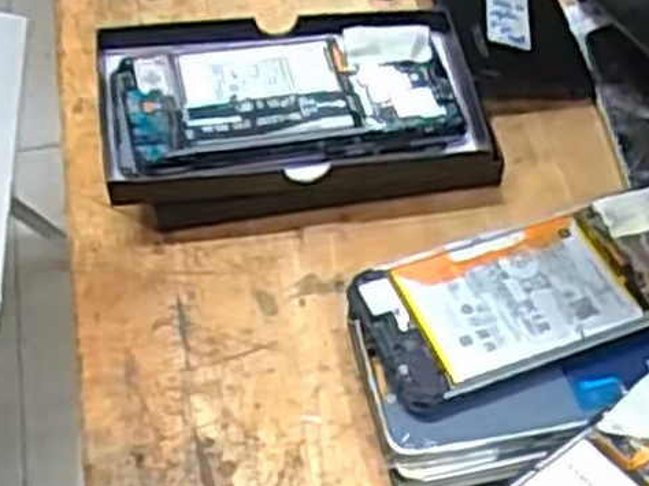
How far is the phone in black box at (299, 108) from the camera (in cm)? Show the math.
Edges: (100, 134), (480, 98)
True size ≈ 19.0 cm
Apparent size = √((480 - 100)² + (134 - 98)²) = 382 px
Focal length ≈ 1070 px
Depth = focal length × true size / apparent size = 1070 × 19.0 / 382 = 53.2 cm
